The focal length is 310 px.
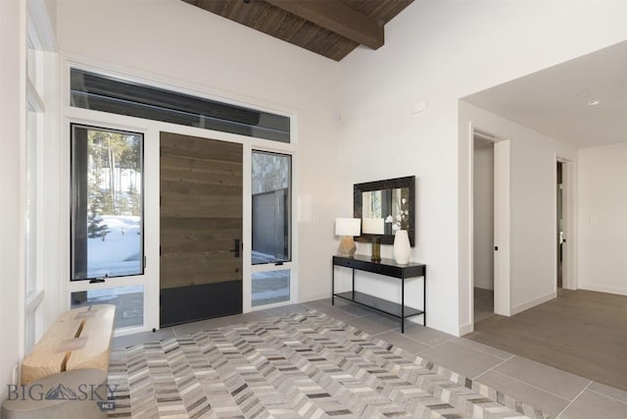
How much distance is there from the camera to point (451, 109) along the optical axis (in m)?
3.47

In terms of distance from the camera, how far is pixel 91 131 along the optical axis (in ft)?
10.7

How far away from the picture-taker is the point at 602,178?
5465 millimetres

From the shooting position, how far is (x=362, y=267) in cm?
411

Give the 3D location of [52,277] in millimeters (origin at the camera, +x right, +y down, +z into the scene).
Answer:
(-2541, 658, 2973)

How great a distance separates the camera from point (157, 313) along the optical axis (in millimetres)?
3578

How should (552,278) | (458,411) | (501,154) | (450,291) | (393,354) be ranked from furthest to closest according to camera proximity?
(552,278) → (501,154) → (450,291) → (393,354) → (458,411)

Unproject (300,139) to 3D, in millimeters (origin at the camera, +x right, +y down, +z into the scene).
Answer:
(-205, -1077, 4730)

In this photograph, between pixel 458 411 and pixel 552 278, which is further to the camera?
pixel 552 278

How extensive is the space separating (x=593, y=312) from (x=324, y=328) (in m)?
3.77

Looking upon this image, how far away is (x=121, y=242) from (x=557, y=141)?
21.8ft

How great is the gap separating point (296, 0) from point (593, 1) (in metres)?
2.81

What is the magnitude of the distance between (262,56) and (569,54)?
139 inches

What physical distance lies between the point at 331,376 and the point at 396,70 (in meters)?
3.85

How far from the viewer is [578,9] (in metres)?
2.54

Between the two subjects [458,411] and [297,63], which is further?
[297,63]

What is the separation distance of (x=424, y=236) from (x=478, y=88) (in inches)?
68.9

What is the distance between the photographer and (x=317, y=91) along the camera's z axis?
4.98 meters

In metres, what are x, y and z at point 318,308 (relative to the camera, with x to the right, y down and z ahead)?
(0.08, 1.43, 4.42)

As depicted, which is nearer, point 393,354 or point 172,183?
point 393,354

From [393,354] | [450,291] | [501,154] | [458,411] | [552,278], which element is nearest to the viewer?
[458,411]

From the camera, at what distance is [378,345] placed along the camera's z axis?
3152mm

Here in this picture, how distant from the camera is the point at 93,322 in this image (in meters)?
2.25
